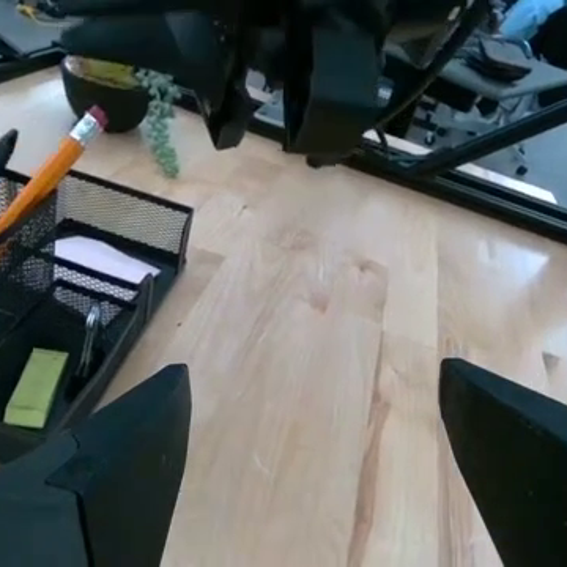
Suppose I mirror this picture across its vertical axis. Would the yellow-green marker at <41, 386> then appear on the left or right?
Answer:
right
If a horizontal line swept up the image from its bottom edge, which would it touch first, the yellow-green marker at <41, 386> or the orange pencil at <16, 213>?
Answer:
the yellow-green marker
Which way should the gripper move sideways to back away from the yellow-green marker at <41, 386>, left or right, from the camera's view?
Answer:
right
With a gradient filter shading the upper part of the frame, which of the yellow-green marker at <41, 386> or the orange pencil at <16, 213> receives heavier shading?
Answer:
the orange pencil
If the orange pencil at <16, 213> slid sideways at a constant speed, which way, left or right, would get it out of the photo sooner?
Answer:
left
